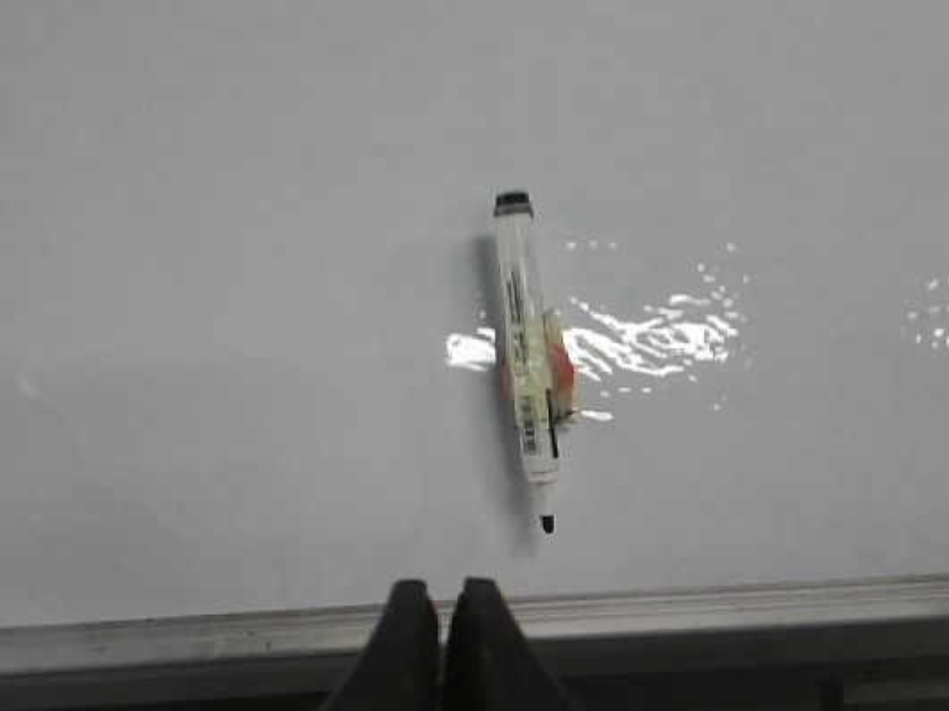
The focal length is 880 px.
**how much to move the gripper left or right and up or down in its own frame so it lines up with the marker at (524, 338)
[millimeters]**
Shift 35mm to the right and 28mm down.

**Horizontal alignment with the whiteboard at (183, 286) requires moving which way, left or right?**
I'm going with left.

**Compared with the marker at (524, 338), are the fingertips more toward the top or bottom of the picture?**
The fingertips are nearer the bottom of the picture than the marker at (524, 338).

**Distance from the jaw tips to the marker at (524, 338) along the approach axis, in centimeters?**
22.9cm.

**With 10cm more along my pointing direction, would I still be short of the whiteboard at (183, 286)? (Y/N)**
Y.

